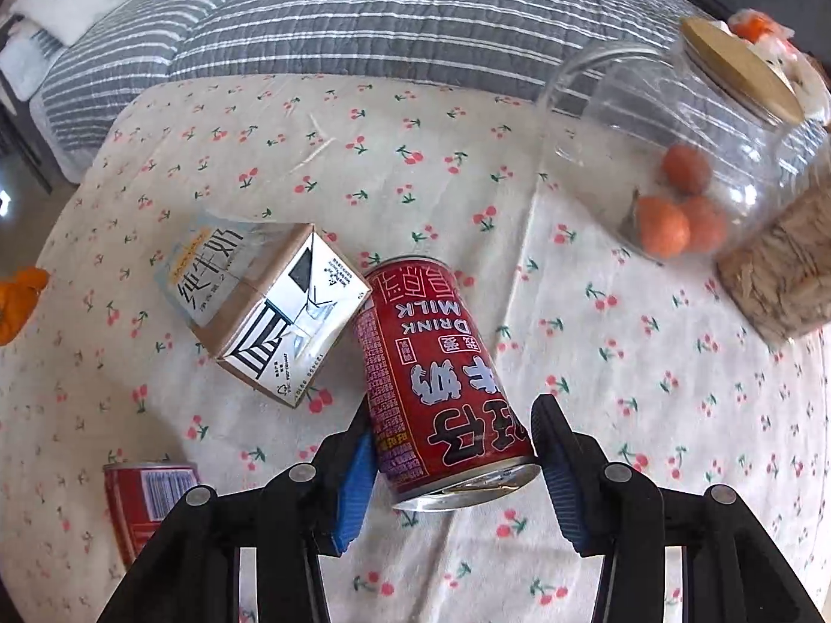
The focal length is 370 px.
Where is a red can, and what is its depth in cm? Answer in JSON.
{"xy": [453, 446], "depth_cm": 8.8}
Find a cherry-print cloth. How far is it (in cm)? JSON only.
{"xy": [650, 359], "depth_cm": 17.8}
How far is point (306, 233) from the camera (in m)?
0.109
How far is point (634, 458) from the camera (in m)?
0.156
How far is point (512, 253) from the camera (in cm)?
19.1
